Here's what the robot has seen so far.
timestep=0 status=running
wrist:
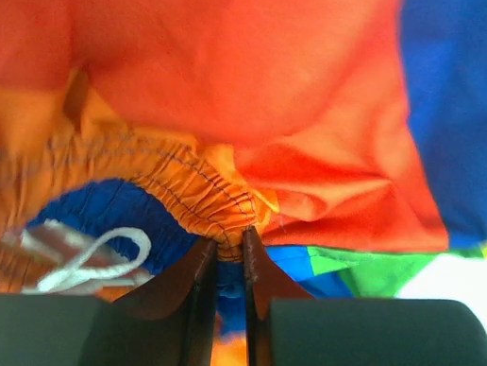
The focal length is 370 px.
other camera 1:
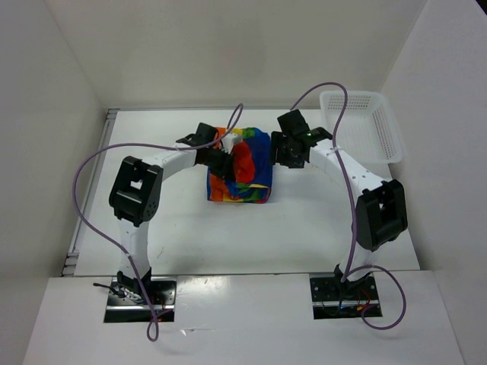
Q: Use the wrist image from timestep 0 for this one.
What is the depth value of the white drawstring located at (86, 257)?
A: About 12.6 cm
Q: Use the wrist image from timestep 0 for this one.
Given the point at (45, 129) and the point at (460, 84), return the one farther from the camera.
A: The point at (460, 84)
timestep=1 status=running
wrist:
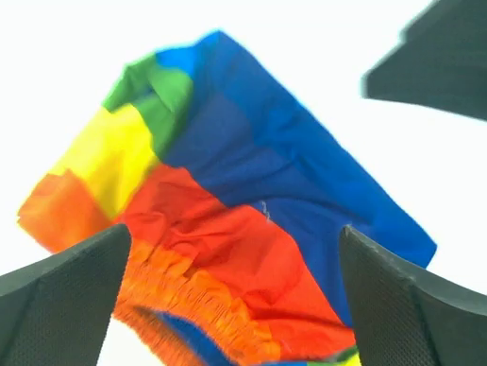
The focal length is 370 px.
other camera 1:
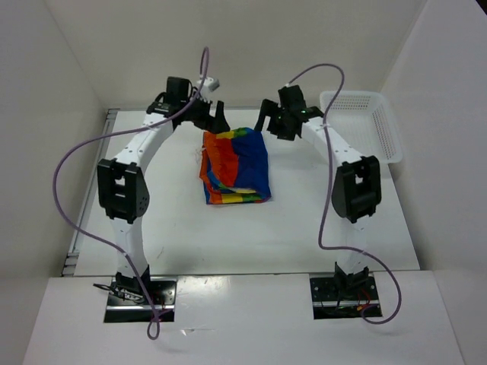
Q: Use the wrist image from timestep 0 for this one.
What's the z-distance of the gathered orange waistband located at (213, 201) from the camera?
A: About 13.4 cm
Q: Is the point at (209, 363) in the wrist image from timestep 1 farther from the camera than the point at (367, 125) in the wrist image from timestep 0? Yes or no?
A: Yes
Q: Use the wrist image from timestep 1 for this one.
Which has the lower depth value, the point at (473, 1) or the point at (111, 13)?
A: The point at (473, 1)
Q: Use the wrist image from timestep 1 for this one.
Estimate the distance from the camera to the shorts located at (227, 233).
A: About 29.6 cm
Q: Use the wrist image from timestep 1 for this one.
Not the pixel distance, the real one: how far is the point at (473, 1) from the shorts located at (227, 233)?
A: About 21.4 cm
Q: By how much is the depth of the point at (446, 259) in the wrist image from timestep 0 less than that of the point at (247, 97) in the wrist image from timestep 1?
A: 4.4 cm
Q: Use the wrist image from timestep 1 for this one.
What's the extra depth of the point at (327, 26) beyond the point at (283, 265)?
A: About 10.1 cm
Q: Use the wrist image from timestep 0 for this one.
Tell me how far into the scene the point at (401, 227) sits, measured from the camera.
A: About 15.4 cm
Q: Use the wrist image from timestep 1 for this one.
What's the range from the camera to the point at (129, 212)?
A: About 26.7 cm
